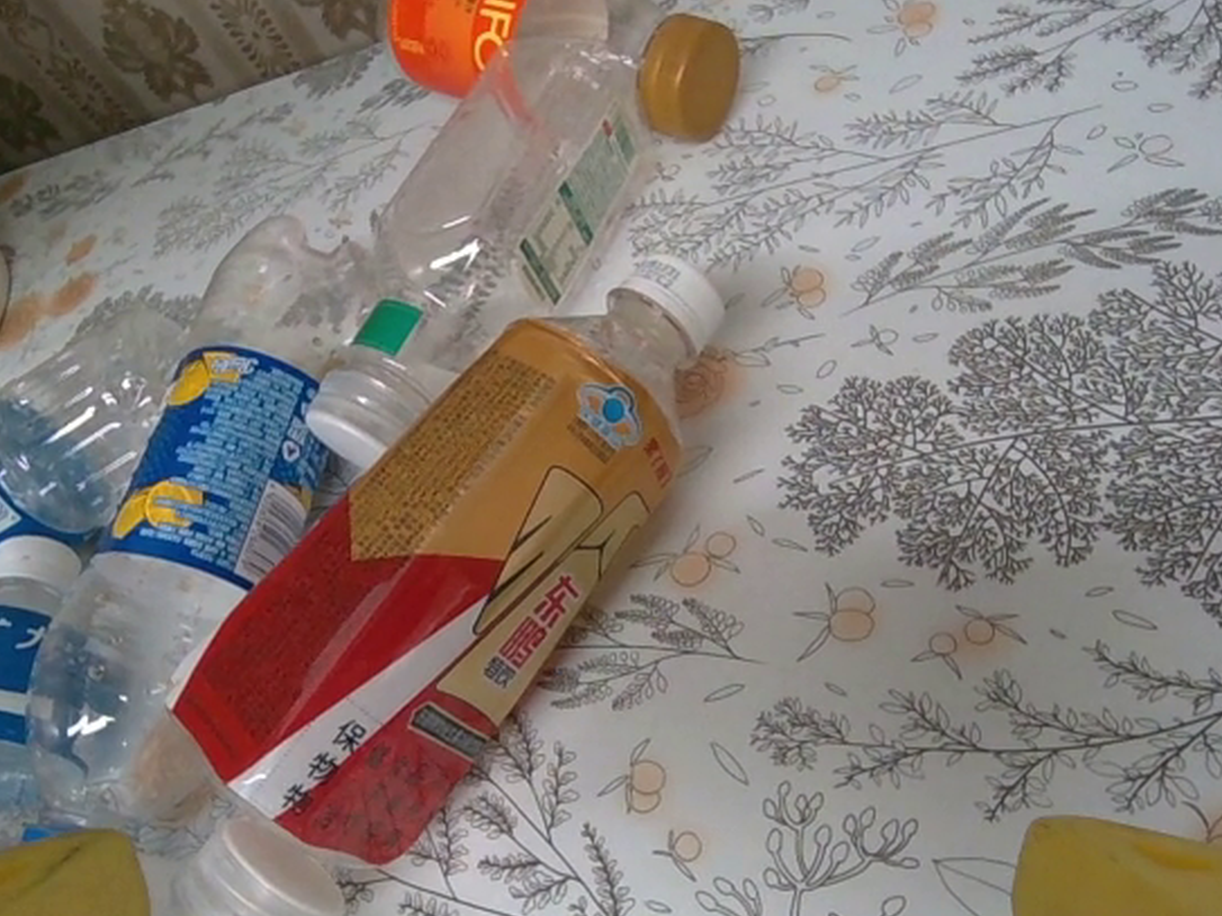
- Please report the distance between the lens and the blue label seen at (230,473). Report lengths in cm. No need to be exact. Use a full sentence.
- The depth at the blue label seen at (230,473) is 27 centimeters.
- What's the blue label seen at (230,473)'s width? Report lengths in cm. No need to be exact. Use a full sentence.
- The real-world width of the blue label seen at (230,473) is close to 5 centimeters.
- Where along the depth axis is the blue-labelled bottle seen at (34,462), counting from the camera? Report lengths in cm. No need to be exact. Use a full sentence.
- The camera is separated from the blue-labelled bottle seen at (34,462) by 32 centimeters.
